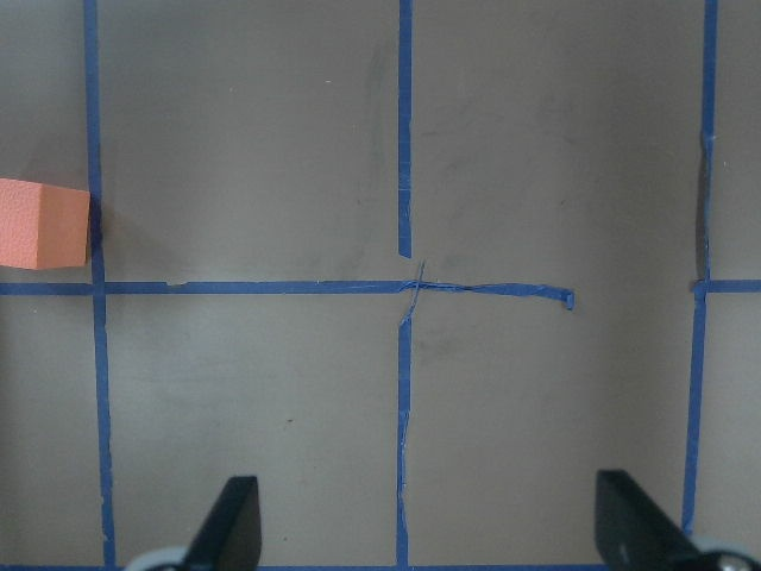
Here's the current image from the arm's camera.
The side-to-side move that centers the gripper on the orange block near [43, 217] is 24.4 centimeters to the left.
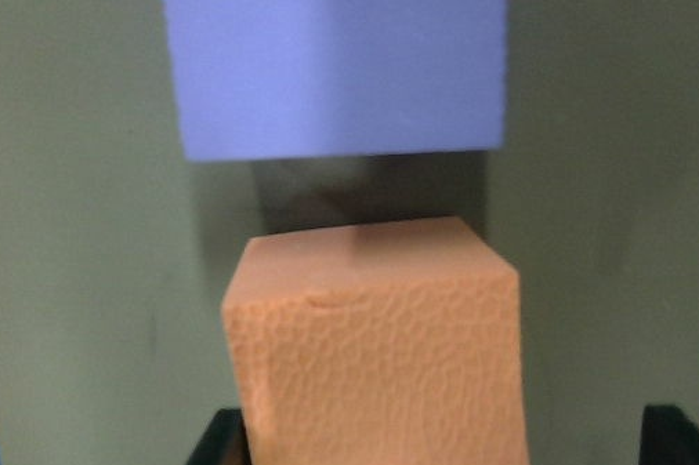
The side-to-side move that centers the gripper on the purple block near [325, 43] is 2.4 centimeters to the left.
